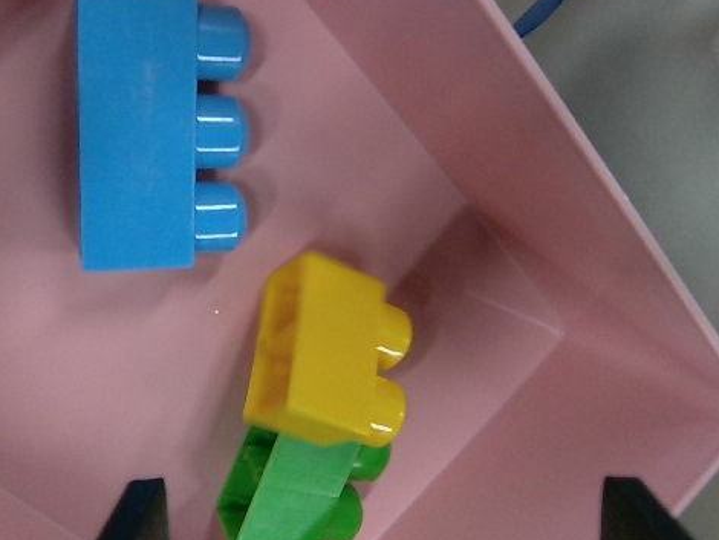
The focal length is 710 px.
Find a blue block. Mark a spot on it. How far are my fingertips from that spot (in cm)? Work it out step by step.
Where the fingertips would meet: pixel (388, 485), depth ~ 16.0 cm
Blue block: pixel (150, 40), depth ~ 22.9 cm
Ahead = object depth - fingertip depth = 22.9 - 16.0 = 6.9 cm
Right of the fingertips ~ -7.1 cm
Down from the fingertips ~ -11.9 cm
Straight-line distance = sqrt(ahead**2 + right**2 + down**2) = sqrt(6.9**2 + (-7.1)**2 + (-11.9)**2) = 15.5 cm
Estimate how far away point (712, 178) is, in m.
0.38
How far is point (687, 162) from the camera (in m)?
0.37
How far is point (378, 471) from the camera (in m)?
0.30
